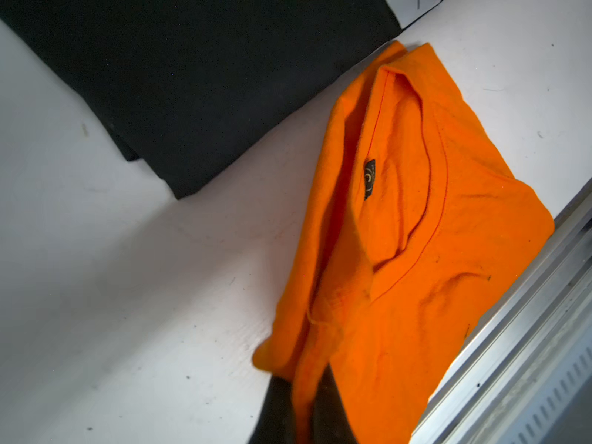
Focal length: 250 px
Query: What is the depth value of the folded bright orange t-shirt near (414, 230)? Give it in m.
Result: 0.176 m
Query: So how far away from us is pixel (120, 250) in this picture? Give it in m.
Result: 0.159 m
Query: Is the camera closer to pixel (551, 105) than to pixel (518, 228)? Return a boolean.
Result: false
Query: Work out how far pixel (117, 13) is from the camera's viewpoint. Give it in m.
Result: 0.143 m
